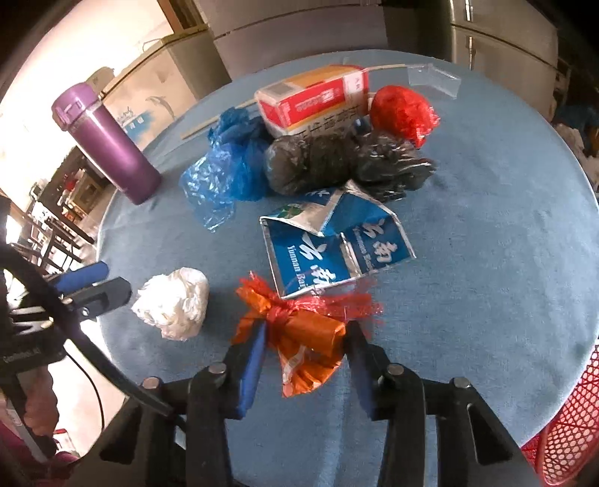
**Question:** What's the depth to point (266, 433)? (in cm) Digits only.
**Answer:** 9.5

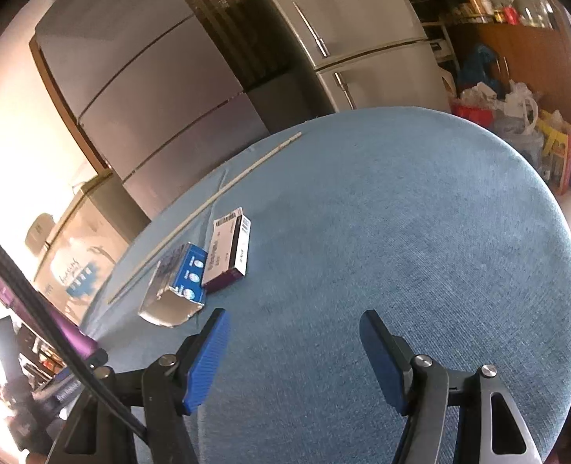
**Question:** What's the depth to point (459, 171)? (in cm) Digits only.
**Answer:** 18.6

